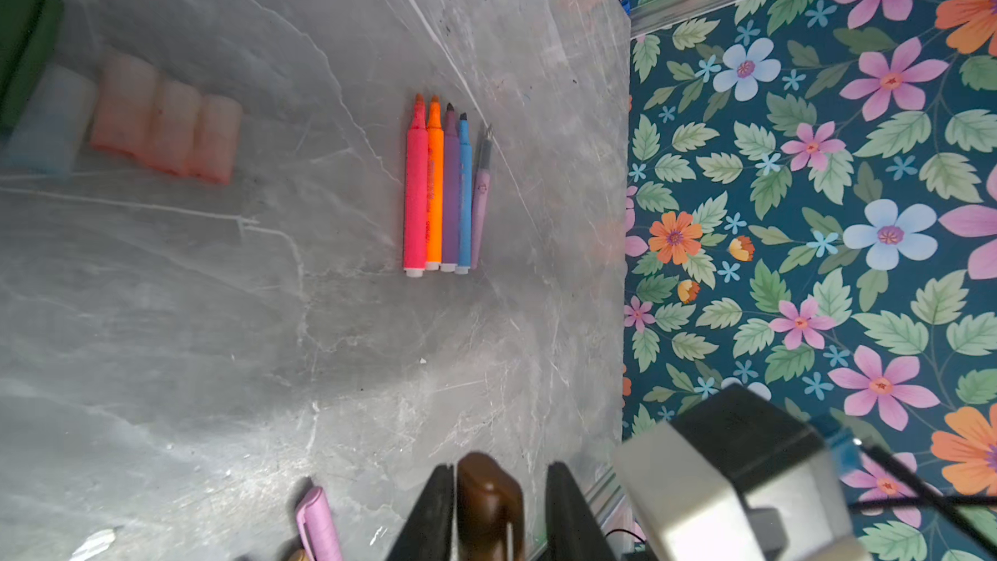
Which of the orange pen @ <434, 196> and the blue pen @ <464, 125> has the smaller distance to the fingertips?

The orange pen.

